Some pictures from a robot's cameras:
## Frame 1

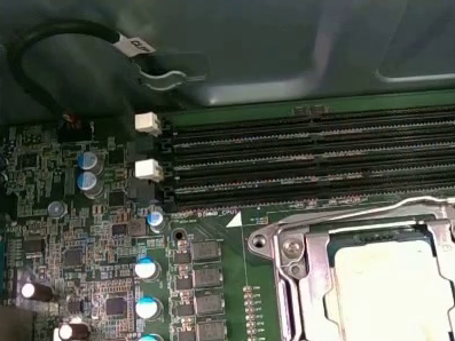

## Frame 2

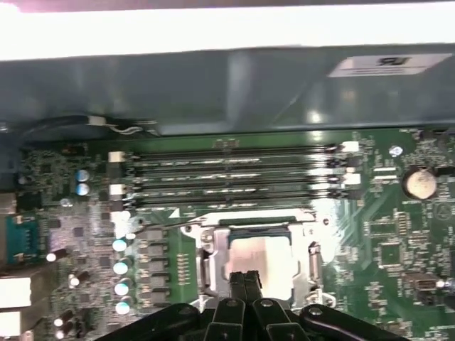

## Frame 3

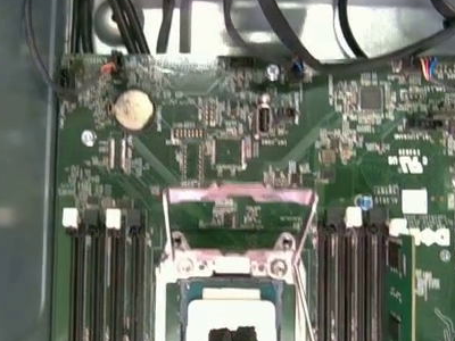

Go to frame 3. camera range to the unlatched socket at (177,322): 9 inches.
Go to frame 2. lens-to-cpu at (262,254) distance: 7 inches.
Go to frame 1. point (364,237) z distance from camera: 7 inches.
